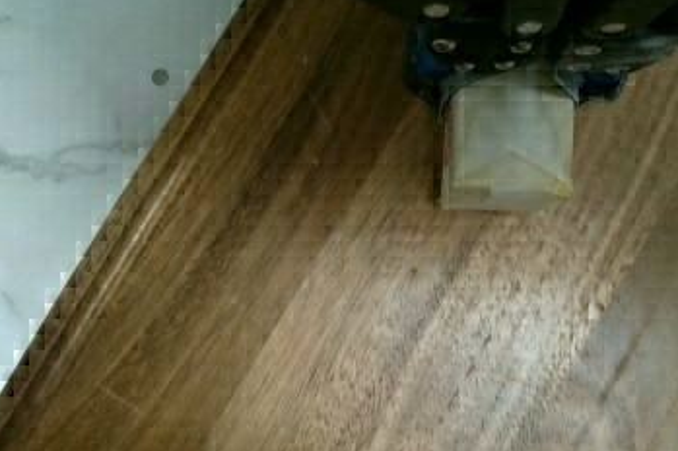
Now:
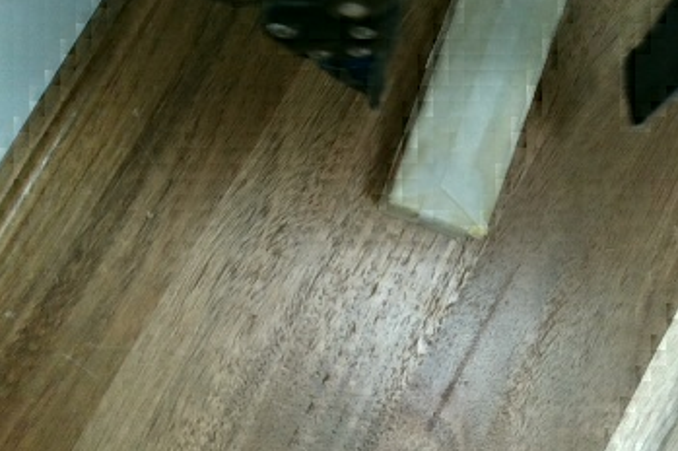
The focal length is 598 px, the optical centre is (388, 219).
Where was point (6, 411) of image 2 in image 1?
[170, 354]
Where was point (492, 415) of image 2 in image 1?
[673, 391]
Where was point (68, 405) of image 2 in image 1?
[230, 351]
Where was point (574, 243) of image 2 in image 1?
out of view
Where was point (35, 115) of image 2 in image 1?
[206, 69]
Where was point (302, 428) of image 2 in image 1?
[462, 391]
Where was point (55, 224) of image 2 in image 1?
[224, 170]
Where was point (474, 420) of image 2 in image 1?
[652, 397]
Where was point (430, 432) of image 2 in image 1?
[602, 406]
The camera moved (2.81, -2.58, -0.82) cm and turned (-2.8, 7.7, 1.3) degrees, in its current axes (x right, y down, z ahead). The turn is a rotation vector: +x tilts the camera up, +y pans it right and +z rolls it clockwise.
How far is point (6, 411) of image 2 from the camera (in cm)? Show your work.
In image 1: (170, 354)
Lens distortion: small
Corrected for the turn = (170, 354) rotated by (2.8, -7.7, -1.3) degrees = (80, 337)
Parallax in x = 80 − 6 = 74 px
Pixels from centre = 80 − 388 = -308 px
Depth = (focal length × move right − pixels from centre × move ahead) / parallax = (598 × 2.81 − (-308) × (-0.82)) / 74 = (1680.38 − 252.56) / 74 = 1427.82 / 74 = 19.3 cm
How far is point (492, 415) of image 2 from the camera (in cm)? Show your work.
In image 1: (673, 391)
Lens distortion: small
Corrected for the turn = (673, 391) rotated by (2.8, -7.7, -1.3) degrees = (580, 347)
Parallax in x = 580 − 492 = 88 px
Pixels from centre = 580 − 388 = 192 px
Depth = (focal length × move right − pixels from centre × move ahead) / parallax = (598 × 2.81 − 192 × (-0.82)) / 88 = (1680.38 − (-157.44)) / 88 = 1837.82 / 88 = 20.9 cm
